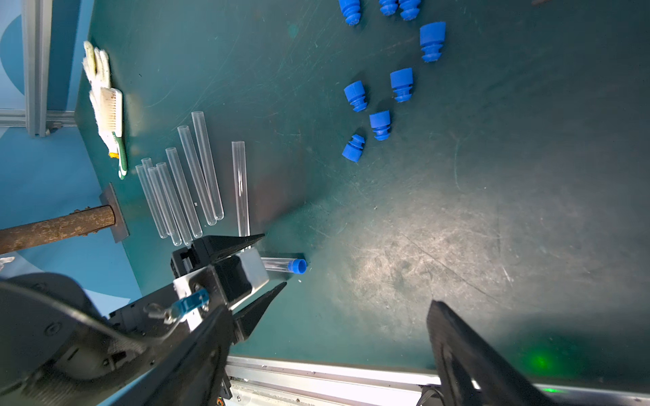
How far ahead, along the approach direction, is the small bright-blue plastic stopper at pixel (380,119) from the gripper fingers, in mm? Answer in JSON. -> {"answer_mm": 124}
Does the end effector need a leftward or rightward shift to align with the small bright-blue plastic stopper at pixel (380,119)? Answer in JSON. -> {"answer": "right"}
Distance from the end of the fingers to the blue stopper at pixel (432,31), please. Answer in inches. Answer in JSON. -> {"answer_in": 6.8}
